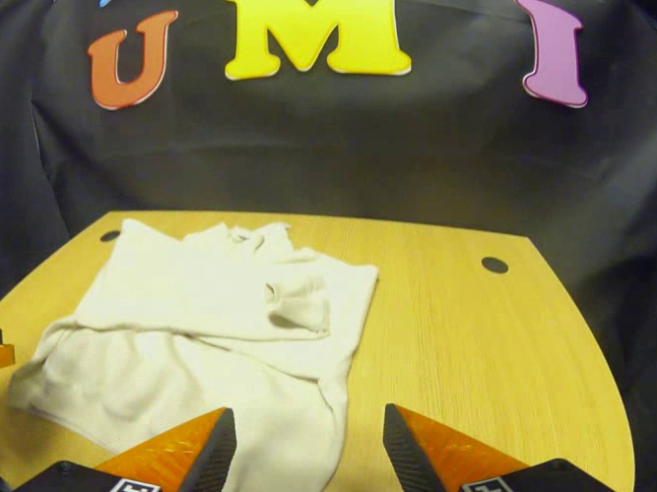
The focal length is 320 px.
Prompt: What's the length of the vector from the point at [59, 392] to the point at [251, 56]? In inches, please.
Response: 27.8

Prompt: The point at [275, 485] and the point at [419, 485]: which is further from the camera?
Response: point at [275, 485]

Prompt: What is the Euclidean distance between the point at [381, 328] and the point at [419, 485]? In inches, please.
Response: 12.8

Prompt: Figure out whether the point at [59, 392] or the point at [251, 56] is nearer the camera.
Response: point at [59, 392]

Prompt: From this vantage point, how far off is the point at [381, 328]? In inches, please.
Response: 15.6

